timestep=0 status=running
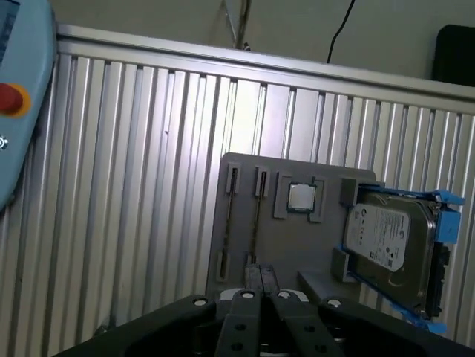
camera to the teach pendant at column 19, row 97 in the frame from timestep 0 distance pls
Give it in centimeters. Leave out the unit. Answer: 31.8
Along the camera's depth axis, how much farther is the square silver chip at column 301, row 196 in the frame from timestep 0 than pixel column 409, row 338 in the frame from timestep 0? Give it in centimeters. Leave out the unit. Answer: 28.7
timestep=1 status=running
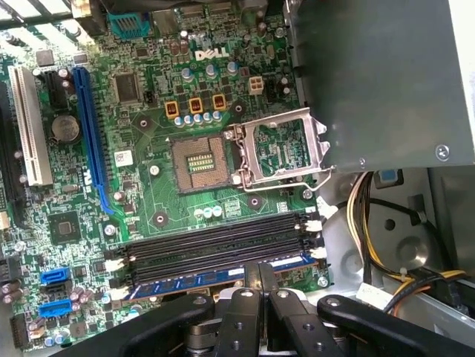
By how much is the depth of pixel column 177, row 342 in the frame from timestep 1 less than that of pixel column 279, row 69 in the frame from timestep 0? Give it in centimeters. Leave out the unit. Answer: 28.4
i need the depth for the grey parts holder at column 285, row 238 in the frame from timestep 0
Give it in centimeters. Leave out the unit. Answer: 38.0
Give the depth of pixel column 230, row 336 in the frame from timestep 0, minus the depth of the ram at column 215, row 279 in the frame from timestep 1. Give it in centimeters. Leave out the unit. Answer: -12.6
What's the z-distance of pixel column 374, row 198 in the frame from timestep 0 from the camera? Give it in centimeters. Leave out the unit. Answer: 32.6
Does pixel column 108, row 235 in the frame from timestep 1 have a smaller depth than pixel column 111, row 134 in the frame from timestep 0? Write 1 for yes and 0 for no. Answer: 1
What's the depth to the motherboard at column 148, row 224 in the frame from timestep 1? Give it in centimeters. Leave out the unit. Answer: 22.8
